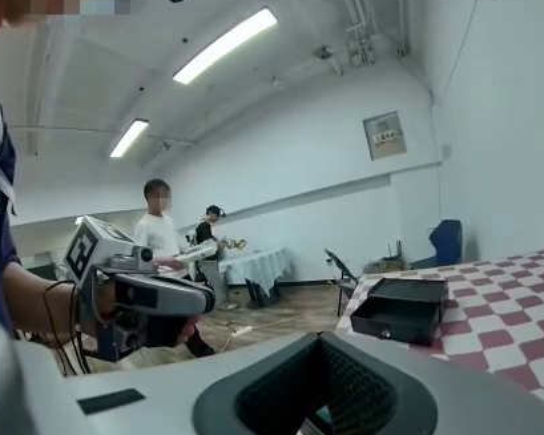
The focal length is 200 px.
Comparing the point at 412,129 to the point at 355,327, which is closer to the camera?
the point at 355,327

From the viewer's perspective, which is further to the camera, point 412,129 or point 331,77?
point 331,77

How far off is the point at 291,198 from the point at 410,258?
1.90 meters

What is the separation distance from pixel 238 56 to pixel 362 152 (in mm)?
1989

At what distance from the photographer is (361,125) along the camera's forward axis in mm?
2327

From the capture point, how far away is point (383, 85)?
209.6 centimetres

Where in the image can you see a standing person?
(157, 220)

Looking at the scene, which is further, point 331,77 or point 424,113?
point 331,77

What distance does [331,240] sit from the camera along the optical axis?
277.5 cm

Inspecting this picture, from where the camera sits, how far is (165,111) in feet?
9.84

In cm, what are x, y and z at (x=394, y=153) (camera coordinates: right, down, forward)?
(148.4, -83.7, 214.6)

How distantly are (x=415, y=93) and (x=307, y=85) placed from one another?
58.96 inches

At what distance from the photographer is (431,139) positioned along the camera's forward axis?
1.86 metres

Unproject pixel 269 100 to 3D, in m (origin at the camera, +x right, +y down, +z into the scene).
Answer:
(-0.102, -1.842, 2.999)

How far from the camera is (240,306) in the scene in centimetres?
294.6

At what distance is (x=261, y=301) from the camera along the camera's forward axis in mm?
2712

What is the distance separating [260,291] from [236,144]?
241.8 cm

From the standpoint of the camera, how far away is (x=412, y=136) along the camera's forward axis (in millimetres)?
1986
